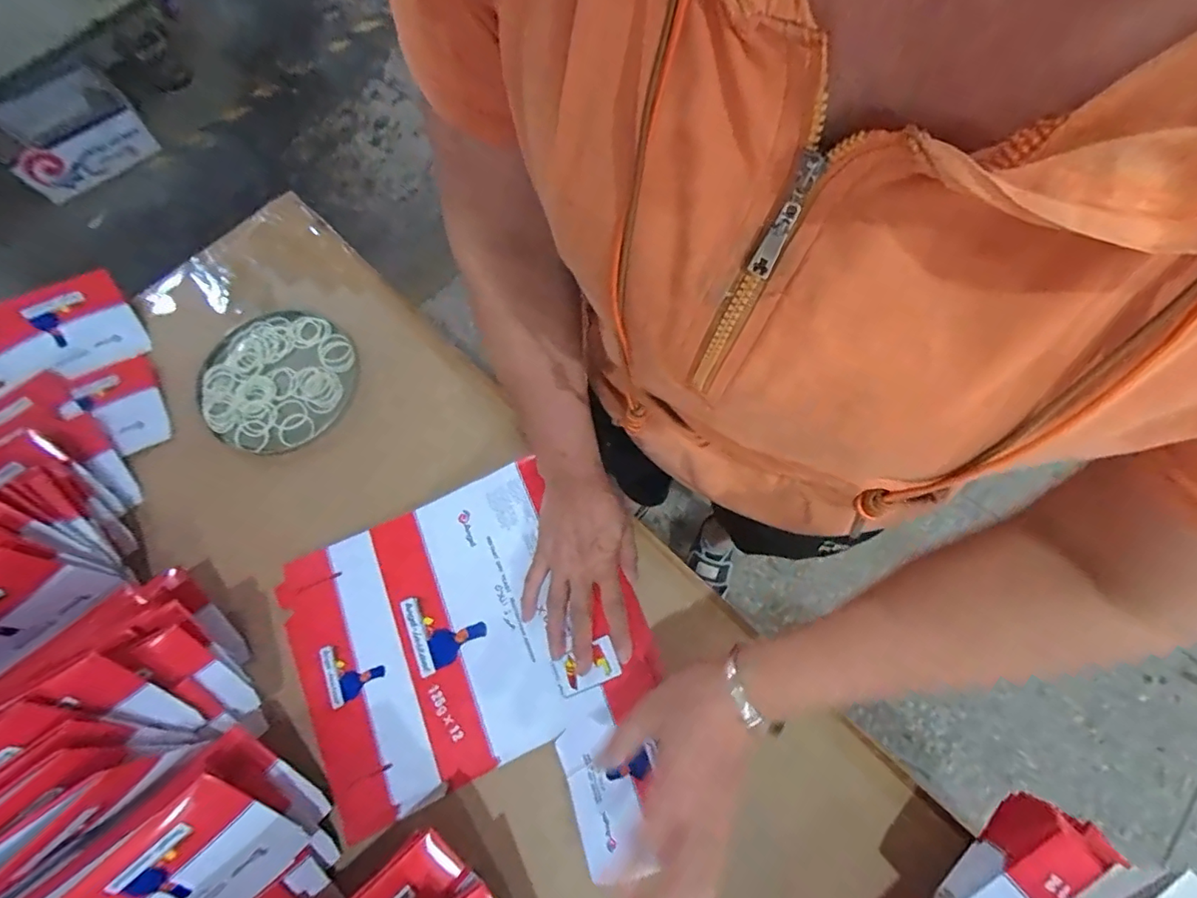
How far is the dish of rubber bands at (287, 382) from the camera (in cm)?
59.5
